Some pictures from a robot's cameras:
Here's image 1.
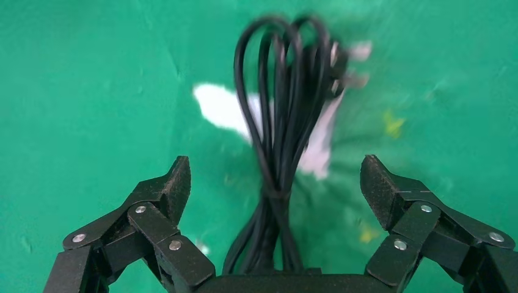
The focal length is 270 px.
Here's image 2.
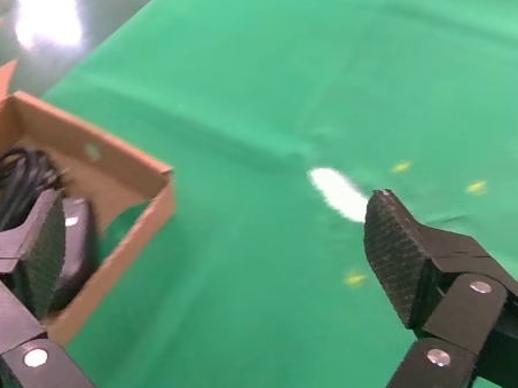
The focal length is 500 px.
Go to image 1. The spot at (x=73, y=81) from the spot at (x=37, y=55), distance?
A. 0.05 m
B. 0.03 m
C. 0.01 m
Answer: A
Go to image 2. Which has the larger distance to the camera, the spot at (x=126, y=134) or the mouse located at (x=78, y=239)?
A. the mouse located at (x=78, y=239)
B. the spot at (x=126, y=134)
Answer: B
